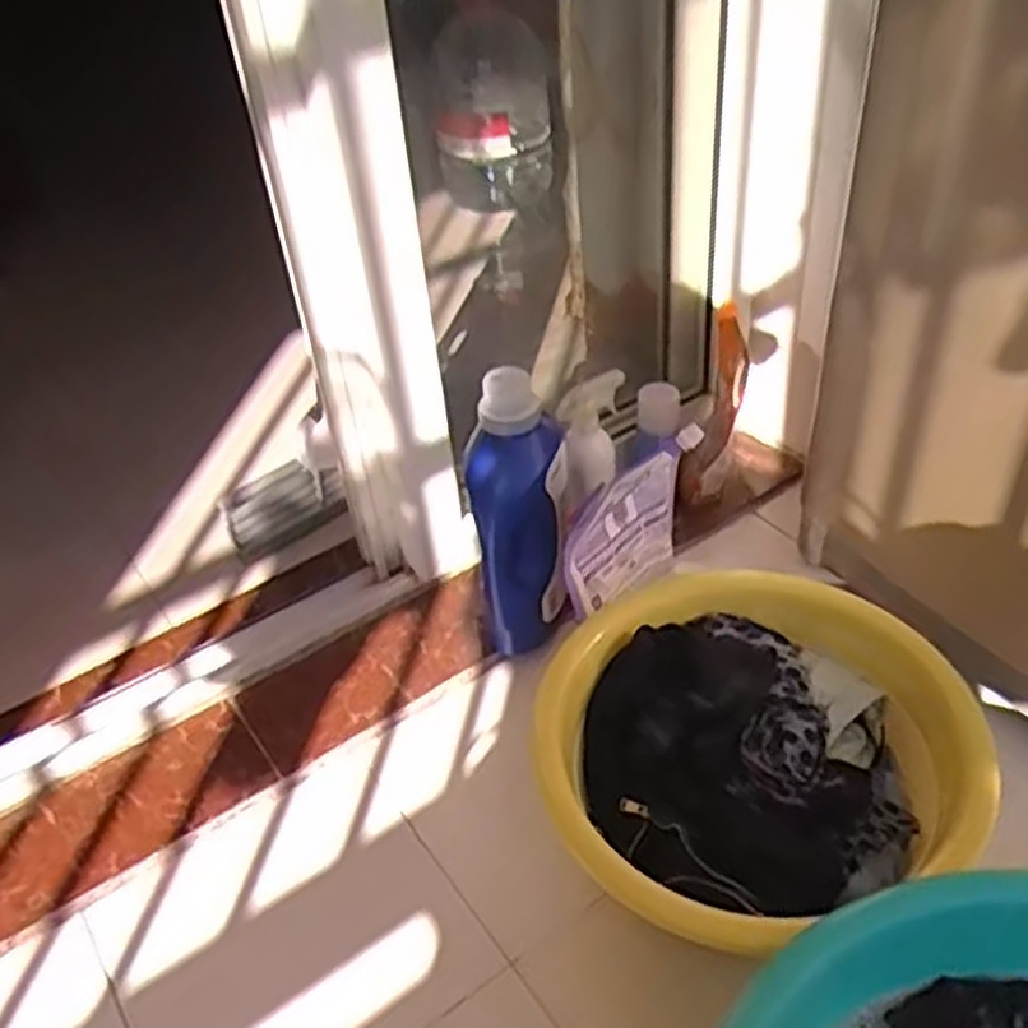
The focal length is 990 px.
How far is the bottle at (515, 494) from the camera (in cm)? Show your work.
Edge pixels: (514, 365), (514, 656)
True size ≈ 30.9 cm
Size in pixels = 656 - 365 = 291 px
Distance from the camera = focal length * true size / size in pixels = 990 * 30.9 / 291 = 105.1 cm
